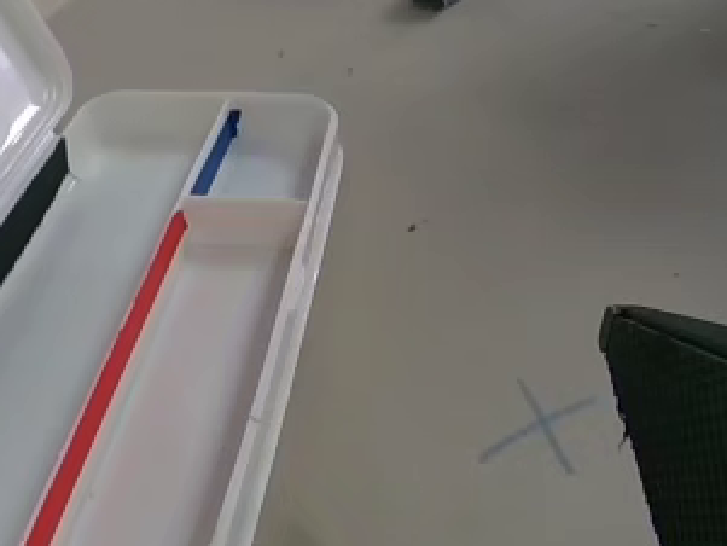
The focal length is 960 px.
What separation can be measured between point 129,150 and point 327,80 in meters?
0.084

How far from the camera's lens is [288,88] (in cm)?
34.7

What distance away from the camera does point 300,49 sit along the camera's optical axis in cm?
37.0

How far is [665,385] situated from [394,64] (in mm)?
280

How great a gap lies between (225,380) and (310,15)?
8.39 inches

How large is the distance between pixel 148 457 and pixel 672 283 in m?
0.143

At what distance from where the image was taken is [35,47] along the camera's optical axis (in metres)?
0.285

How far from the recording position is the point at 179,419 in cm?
21.4

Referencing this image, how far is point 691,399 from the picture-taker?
0.091 meters

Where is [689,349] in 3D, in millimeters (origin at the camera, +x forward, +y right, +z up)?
(92, 29, -7)

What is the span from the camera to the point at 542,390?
22.9cm

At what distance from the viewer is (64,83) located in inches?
11.35

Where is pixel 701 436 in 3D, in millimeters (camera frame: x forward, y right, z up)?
(89, 29, -14)

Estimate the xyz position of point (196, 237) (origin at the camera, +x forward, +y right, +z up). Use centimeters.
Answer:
(26.6, -4.7, 1.0)

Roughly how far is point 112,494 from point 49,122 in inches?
5.24

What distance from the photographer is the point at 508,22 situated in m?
0.387

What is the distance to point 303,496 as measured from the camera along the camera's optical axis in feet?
0.662
